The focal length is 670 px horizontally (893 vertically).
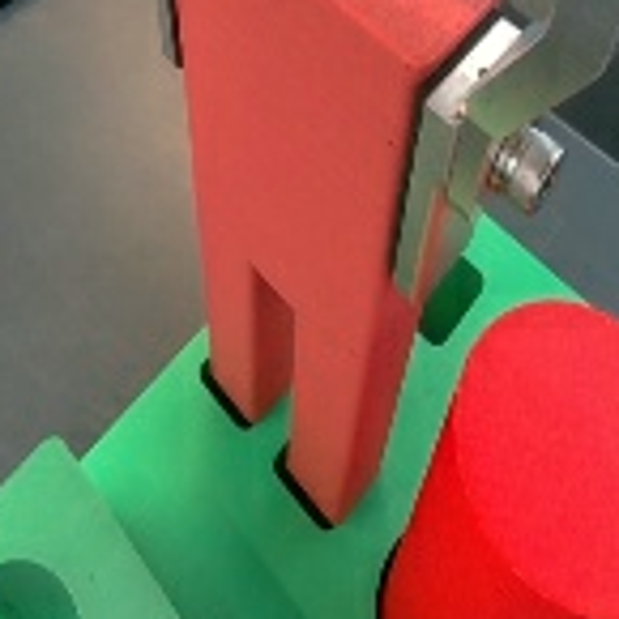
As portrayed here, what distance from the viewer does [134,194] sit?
34.2cm

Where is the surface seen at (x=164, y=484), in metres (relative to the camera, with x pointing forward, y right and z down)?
(0.229, -0.050, 0.045)

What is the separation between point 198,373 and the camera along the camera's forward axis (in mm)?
247

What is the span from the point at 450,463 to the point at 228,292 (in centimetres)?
8.5

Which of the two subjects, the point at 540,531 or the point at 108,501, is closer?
the point at 540,531

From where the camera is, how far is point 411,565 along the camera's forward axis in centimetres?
17.2

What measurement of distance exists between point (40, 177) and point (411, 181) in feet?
0.92

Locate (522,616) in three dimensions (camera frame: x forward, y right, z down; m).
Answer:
(0.128, 0.040, 0.043)

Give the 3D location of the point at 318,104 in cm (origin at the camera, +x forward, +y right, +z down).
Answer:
(12.3, 0.1, -2.9)

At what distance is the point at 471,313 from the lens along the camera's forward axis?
0.26 metres

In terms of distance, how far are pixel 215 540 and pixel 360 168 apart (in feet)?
0.43

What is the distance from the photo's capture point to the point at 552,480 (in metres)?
0.13

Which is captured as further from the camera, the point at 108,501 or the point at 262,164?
the point at 108,501

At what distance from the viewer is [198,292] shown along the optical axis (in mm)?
319

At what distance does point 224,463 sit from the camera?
0.23m

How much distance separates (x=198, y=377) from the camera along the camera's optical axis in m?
0.25

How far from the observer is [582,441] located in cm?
13.2

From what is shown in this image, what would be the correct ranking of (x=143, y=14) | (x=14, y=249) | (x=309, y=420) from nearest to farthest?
1. (x=309, y=420)
2. (x=14, y=249)
3. (x=143, y=14)

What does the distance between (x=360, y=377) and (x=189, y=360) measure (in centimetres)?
10.3

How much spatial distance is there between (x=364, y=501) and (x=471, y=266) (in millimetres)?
90

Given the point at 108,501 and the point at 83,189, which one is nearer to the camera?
the point at 108,501

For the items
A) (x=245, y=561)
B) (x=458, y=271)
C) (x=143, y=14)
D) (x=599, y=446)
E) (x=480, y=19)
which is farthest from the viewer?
(x=143, y=14)
